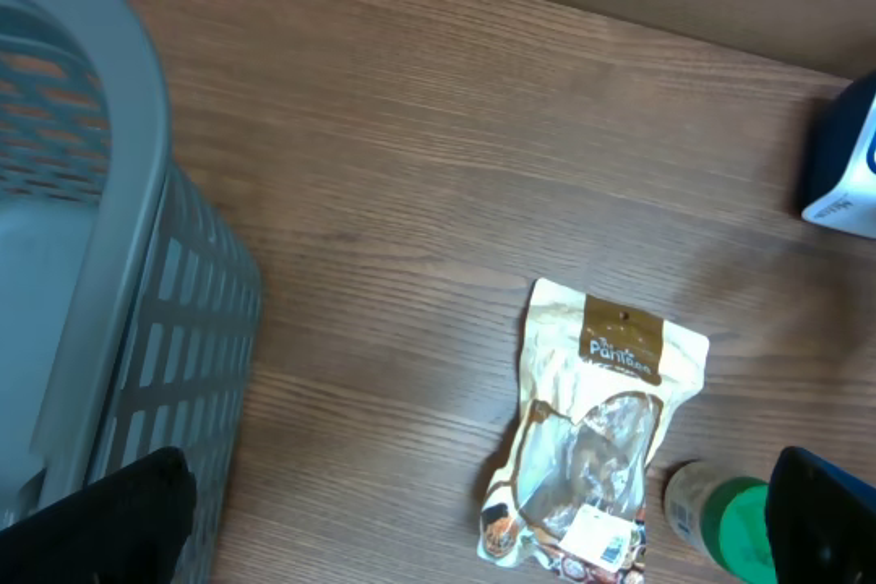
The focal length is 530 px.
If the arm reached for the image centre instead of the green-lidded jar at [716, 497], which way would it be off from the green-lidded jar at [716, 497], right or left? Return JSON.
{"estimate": "left"}
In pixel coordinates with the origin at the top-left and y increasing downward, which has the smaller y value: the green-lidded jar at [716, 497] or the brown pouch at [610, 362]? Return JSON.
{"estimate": "the brown pouch"}
